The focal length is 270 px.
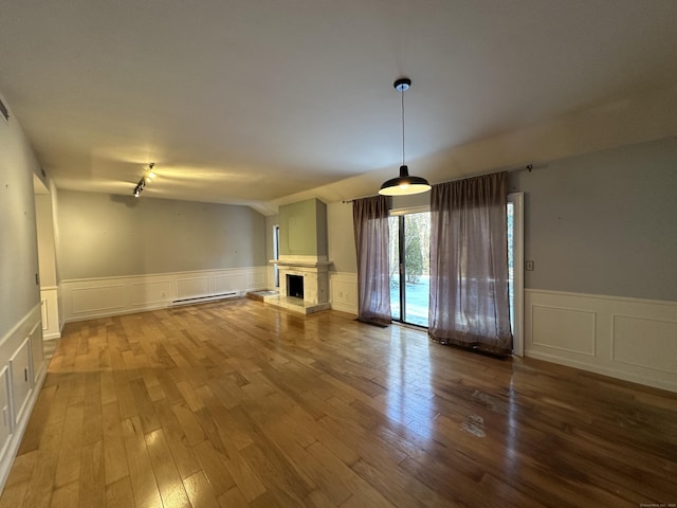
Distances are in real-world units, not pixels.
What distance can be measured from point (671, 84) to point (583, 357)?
271 cm

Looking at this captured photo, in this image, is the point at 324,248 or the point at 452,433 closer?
the point at 452,433

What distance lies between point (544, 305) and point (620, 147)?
73.7 inches

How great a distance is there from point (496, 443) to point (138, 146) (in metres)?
4.63

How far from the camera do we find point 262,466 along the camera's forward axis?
1.80 meters

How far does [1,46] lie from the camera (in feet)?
5.13

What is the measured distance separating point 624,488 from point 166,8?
3.70 metres

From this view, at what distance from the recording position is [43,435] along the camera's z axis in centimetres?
213

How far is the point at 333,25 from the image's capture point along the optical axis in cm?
148

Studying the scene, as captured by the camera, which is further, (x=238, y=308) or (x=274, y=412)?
(x=238, y=308)

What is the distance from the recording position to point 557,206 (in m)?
3.16

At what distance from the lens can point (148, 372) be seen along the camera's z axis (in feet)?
10.5

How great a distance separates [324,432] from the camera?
2.12 m

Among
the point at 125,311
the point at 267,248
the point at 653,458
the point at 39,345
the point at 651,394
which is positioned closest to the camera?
the point at 653,458

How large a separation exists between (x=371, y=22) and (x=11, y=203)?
3187 mm

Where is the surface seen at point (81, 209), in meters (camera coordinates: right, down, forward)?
(-5.38, -0.94, 5.59)

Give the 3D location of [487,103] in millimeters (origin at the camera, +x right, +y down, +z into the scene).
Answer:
(1292, -1311, 2316)

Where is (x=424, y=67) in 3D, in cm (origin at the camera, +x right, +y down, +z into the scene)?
(60, -129, 184)

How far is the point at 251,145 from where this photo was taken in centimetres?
324

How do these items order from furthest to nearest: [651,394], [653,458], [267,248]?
[267,248] > [651,394] > [653,458]

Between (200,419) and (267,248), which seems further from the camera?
(267,248)

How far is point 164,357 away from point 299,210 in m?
4.06

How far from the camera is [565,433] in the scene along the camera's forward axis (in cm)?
207
